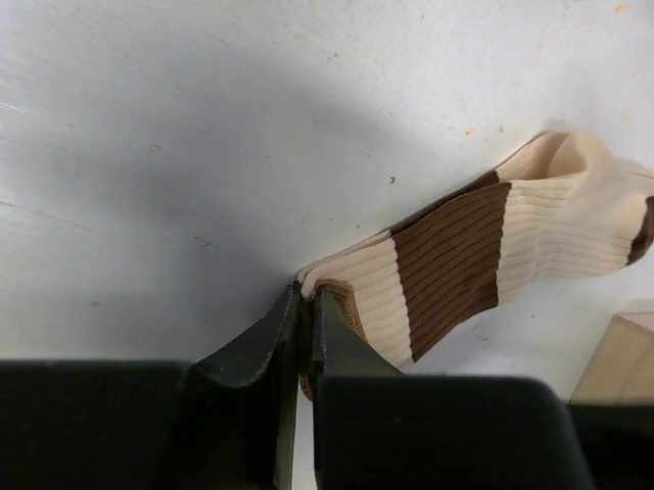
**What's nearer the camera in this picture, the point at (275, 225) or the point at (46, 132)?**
The point at (46, 132)

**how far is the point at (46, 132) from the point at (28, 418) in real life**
0.087 meters

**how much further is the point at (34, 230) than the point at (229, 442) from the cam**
0.051 meters

